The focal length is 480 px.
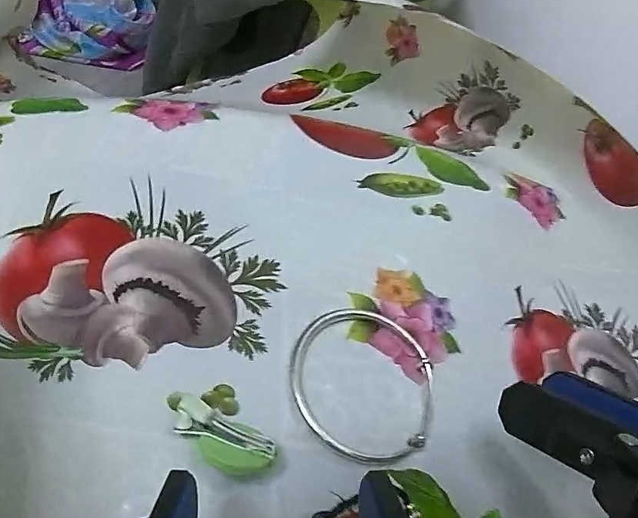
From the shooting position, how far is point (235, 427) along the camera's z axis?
0.506 ft

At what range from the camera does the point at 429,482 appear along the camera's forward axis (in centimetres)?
17.0

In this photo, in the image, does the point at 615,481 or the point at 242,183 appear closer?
the point at 615,481

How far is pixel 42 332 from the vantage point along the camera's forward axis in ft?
0.492

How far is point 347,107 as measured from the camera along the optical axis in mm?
462

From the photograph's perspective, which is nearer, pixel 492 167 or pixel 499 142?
pixel 492 167

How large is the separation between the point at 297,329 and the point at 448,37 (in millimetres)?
329

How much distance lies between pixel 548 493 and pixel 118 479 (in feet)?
0.622

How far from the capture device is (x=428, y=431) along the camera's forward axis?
0.184m

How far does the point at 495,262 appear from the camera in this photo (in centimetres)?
25.9

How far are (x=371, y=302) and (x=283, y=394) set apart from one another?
0.064 meters

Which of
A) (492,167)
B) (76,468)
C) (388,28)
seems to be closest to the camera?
(76,468)

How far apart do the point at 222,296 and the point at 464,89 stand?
1.075 ft

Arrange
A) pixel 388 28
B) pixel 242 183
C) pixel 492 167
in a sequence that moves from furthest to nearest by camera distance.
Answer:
pixel 388 28, pixel 492 167, pixel 242 183

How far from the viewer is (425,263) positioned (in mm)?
238

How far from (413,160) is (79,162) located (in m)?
0.185

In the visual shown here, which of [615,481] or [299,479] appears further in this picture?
[299,479]

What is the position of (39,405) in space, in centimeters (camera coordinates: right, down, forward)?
(-9.4, 4.6, 13.4)

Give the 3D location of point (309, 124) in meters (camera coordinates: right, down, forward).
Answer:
(-0.005, -0.080, 0.274)

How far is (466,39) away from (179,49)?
486 mm

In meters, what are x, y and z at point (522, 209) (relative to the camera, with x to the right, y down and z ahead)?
(0.135, -0.038, 0.297)

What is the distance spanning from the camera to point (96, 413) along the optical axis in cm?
14.0

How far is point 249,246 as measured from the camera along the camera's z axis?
0.205 meters
